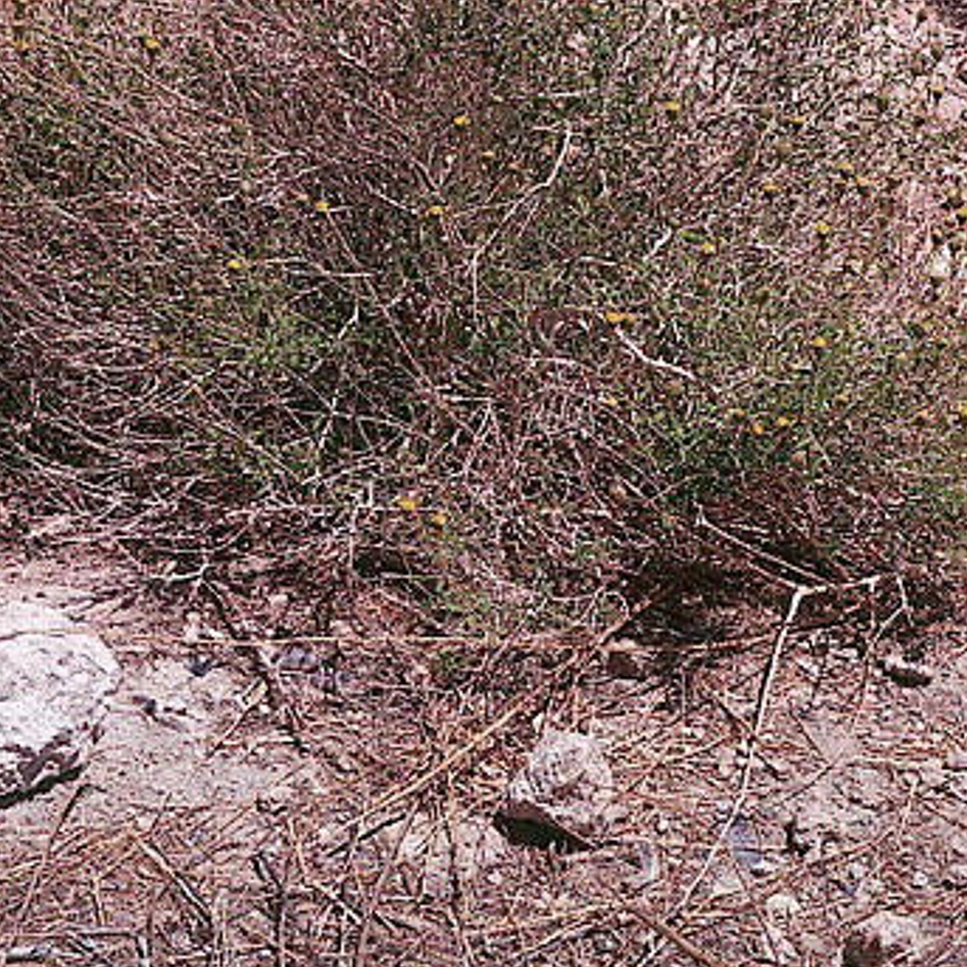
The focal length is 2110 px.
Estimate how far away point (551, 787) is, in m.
2.941
